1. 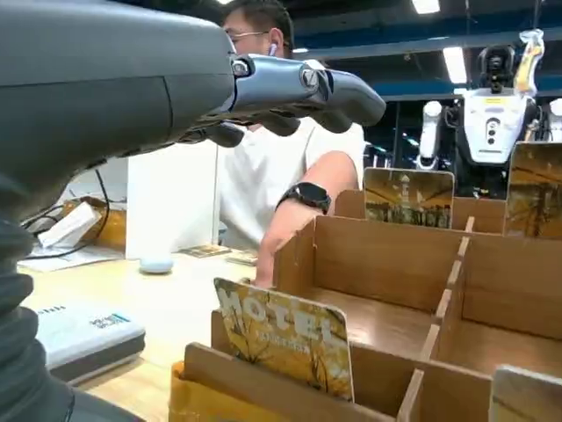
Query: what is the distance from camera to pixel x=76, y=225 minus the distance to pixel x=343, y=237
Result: approximately 15.2 in
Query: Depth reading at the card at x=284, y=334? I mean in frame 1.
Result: approximately 5.1 in
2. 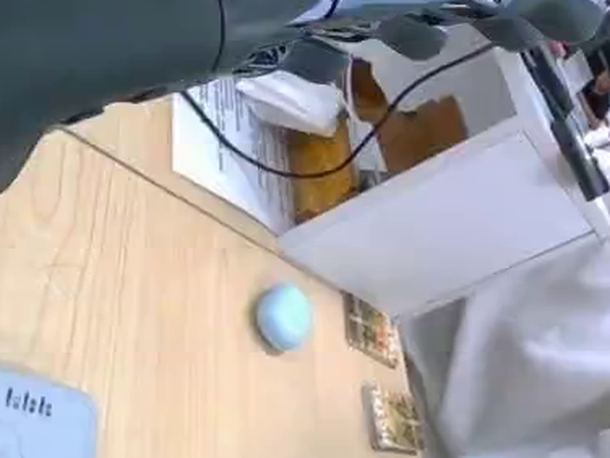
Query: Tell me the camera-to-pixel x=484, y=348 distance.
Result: approximately 30.6 in
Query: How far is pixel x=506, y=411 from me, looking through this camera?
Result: approximately 29.1 in
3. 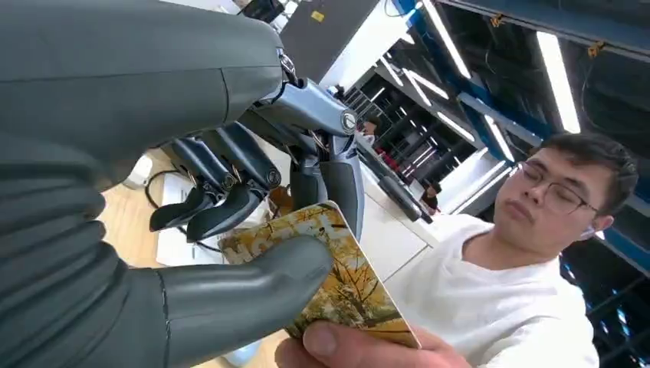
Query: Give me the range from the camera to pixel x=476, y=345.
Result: approximately 19.6 in
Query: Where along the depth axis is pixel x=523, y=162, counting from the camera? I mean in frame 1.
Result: approximately 7.0 in
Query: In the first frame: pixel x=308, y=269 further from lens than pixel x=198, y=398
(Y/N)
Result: Y
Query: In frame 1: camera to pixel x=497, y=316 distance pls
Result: approximately 8.2 in
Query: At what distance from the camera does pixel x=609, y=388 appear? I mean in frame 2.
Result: approximately 26.8 in
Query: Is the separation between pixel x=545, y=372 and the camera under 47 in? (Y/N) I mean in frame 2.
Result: Y
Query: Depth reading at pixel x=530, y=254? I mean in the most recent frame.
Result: approximately 21.3 in
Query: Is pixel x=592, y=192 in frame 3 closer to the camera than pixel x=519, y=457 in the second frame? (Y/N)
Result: Y
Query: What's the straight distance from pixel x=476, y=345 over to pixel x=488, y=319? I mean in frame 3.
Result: approximately 1.8 in
